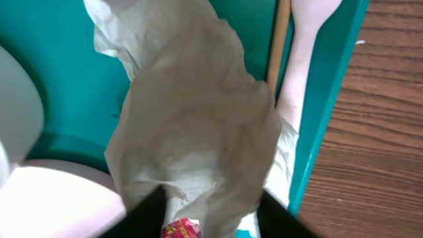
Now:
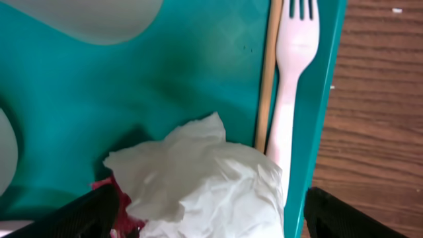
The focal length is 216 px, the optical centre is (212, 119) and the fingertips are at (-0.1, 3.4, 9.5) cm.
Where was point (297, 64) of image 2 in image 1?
[317, 13]
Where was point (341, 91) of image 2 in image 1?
[372, 46]
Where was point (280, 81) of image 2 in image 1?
[296, 32]
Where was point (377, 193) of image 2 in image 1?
[399, 161]
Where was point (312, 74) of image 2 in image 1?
[336, 23]
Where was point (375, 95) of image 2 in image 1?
[418, 52]
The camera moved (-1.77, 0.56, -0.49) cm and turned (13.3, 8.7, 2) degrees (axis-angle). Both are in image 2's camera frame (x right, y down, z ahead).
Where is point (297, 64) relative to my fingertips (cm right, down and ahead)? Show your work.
In image 1: (317, 13)
Lens distortion: small
Corrected for the turn = (317, 13) rotated by (-13.3, -8.7, -2) degrees = (270, 71)
Parallax in x = 270 − 297 = -27 px
Pixels from centre = 270 − 212 = 58 px
Depth = (focal length × move right − pixels from centre × move ahead) ÷ parallax = (216 × (-1.77) − 58 × (-0.49)) ÷ (-27) = (-382.32 − (-28.42)) ÷ (-27) = -353.9 ÷ (-27) = 13.1 cm
Right of the camera = (x − centre x) × depth ÷ focal length = (297 − 212) × 13.1 ÷ 216 = 5.2 cm
Down from the camera = (y − centre y) × depth ÷ focal length = (64 − 119) × 13.1 ÷ 216 = -3.3 cm
From the fingertips = (right, down, depth) − fingertips = (5.2, -3.3, 13.1) − (-0.1, 3.4, 9.5) = (5.3, -6.7, 3.6) cm
Between the fingers? no
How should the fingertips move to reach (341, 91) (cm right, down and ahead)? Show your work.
In image 1: (372, 46)
Lens distortion: small
Corrected for the turn = (372, 46) rotated by (-13.3, -8.7, -2) degrees = (319, 98)
Parallax in x = 319 − 341 = -22 px
Pixels from centre = 319 − 212 = 107 px
Depth = (focal length × move right − pixels from centre × move ahead) ÷ parallax = (216 × (-1.77) − 107 × (-0.49)) ÷ (-22) = (-382.32 − (-52.43)) ÷ (-22) = -329.89 ÷ (-22) = 15.0 cm
Right of the camera ≈ 9.1 cm
Down from the camera ≈ -2.0 cm
From the fingertips = (right, down, depth) − fingertips = (9.1, -2.0, 15.0) − (-0.1, 3.4, 9.5) = (9.2, -5.4, 5.5) cm
Between the fingers? no
